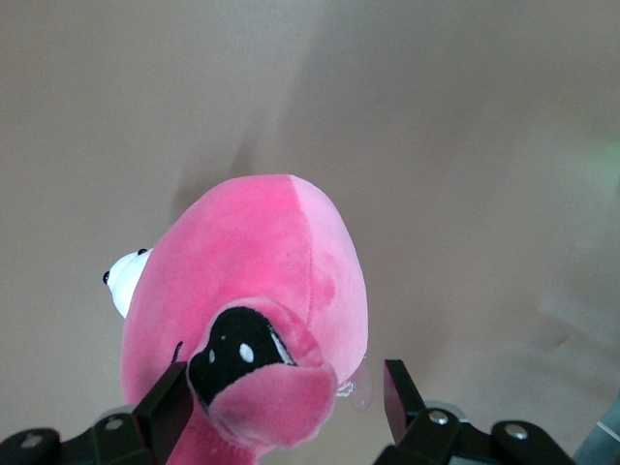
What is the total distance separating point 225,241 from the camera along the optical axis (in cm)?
15.9

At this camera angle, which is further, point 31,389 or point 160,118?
point 31,389

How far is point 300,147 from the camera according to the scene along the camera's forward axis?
1.640 ft

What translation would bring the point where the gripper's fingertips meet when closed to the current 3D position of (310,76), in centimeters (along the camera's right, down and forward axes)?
(0.9, -26.1, 31.2)

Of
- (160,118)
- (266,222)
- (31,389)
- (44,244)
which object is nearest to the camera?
(266,222)

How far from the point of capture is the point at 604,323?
62.1 cm

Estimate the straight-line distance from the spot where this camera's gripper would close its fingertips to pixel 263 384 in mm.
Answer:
39

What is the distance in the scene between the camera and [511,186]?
540 millimetres

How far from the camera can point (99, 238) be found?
1.672 feet

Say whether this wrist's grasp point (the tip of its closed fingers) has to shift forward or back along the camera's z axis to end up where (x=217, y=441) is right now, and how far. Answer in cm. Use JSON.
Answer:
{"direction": "back", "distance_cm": 2.9}

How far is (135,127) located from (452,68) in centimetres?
41.8

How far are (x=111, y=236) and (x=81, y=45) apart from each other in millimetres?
239

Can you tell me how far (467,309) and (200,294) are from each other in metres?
0.535

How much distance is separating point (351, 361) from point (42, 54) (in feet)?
1.698

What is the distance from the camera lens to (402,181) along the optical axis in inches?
20.65

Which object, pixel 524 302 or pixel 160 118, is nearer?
pixel 160 118

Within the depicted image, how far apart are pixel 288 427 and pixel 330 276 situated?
0.180 feet

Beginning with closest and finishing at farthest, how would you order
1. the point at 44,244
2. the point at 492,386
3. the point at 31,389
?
the point at 44,244 < the point at 31,389 < the point at 492,386

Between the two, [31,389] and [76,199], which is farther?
[31,389]

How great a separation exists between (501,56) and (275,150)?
32.2cm

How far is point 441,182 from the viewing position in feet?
1.737

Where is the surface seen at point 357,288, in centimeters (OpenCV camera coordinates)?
(2.0, 2.3, 16.3)

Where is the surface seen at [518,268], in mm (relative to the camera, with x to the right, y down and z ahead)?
(321, 54, 578)

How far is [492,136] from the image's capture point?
517mm

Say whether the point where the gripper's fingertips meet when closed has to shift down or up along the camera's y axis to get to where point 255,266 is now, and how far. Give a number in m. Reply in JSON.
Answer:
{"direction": "up", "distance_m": 0.047}

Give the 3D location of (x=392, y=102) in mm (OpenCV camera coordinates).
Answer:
(106, -174, 493)

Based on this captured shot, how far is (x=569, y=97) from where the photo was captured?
510mm
